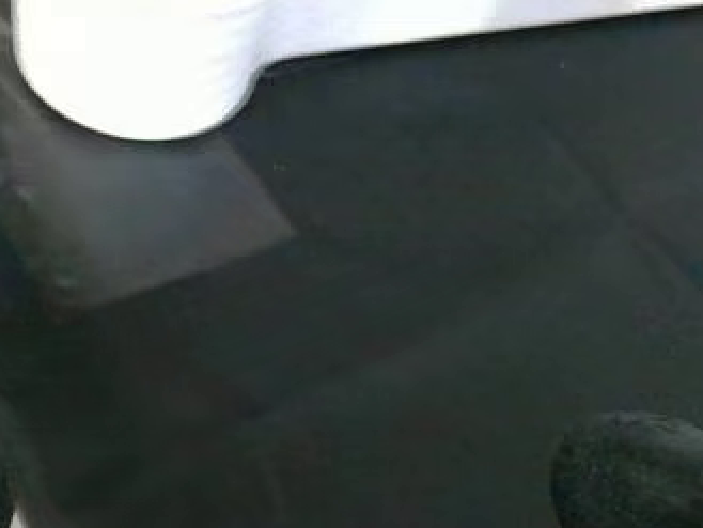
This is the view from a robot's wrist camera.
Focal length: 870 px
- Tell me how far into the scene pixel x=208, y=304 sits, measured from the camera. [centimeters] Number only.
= 26
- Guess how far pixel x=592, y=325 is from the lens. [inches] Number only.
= 12
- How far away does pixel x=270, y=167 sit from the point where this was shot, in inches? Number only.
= 12
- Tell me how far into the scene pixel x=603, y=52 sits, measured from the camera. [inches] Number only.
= 16
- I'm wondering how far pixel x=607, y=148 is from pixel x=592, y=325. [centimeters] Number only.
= 9
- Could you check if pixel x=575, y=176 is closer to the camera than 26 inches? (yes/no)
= yes
